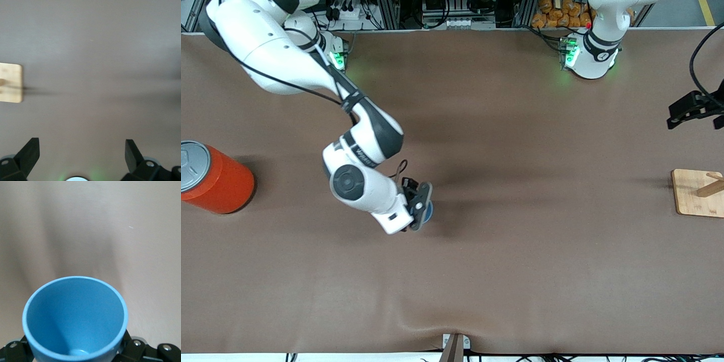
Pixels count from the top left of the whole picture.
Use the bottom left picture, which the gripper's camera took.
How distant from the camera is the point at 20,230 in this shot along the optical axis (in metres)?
0.295

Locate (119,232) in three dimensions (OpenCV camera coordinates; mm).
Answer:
(53, -70, 264)

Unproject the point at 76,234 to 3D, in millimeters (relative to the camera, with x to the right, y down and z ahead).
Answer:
(-28, -70, 276)

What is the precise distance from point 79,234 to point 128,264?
10.7cm

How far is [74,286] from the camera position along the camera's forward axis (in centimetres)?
14.3

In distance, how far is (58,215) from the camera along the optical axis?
0.284 m

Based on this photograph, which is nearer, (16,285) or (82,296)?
(82,296)

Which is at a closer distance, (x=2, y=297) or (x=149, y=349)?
(x=149, y=349)

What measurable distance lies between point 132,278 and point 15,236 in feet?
0.807

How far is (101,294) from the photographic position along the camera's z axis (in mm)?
139

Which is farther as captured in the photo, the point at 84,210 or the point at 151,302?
the point at 84,210

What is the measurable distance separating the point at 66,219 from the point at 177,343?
0.291m

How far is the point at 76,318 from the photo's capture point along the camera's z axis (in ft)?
0.516

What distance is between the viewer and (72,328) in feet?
0.530

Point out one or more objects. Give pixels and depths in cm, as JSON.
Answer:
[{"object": "light blue cup", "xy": [75, 318], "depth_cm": 15.7}]

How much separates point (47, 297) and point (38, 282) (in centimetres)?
15.5

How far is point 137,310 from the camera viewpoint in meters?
0.247

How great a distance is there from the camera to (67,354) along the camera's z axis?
166 mm
